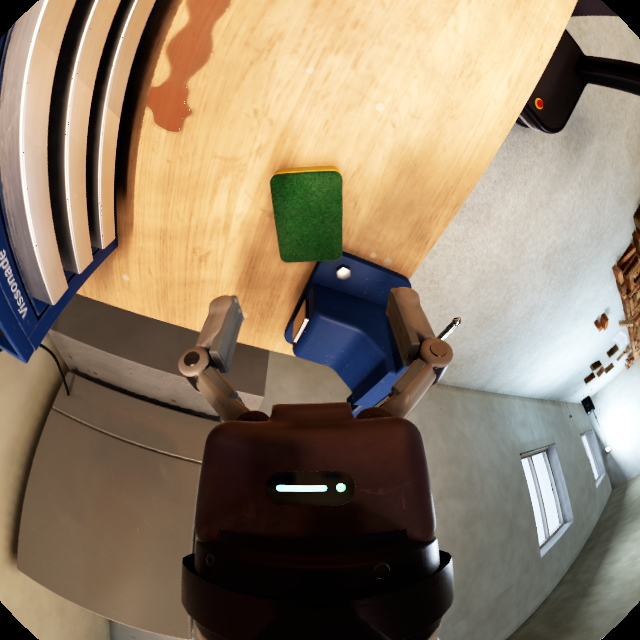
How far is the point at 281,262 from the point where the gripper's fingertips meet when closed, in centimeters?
19.5

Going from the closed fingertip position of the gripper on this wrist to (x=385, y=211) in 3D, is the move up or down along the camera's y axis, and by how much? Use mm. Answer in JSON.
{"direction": "up", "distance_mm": 109}

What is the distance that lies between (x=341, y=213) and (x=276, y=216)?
6.1 centimetres

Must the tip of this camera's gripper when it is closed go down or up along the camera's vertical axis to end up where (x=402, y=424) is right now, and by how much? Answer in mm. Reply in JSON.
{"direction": "down", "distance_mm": 34}

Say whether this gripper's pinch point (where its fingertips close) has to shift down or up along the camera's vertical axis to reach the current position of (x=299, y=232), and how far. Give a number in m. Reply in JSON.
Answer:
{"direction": "up", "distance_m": 0.077}

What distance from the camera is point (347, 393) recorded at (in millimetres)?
1800

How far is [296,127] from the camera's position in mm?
191

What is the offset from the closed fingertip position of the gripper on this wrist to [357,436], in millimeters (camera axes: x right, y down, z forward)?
(12, 36, -65)

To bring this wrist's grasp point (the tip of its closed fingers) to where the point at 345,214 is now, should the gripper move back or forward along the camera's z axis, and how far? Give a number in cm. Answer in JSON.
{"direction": "forward", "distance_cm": 13.9}

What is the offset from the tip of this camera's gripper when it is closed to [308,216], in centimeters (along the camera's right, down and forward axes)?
(-0.8, -8.9, 10.8)

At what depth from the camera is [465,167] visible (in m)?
0.21

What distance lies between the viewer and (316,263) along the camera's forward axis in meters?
0.30

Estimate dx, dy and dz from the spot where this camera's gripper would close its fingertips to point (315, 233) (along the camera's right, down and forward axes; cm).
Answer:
(-0.1, -7.6, 12.1)

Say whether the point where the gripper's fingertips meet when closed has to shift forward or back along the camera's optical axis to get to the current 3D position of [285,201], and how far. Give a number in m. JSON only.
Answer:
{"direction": "forward", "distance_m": 0.096}

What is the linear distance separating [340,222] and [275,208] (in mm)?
63

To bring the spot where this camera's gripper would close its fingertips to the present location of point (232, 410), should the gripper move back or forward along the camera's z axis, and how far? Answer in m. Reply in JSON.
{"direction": "back", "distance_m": 0.042}

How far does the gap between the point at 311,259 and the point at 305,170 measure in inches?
3.63

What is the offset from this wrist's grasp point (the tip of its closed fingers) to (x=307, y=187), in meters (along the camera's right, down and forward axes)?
(-0.008, -0.109, 0.087)

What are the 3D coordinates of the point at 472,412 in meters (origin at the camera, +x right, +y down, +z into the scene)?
(1.559, 0.945, 2.189)

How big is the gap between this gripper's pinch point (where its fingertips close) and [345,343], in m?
0.18
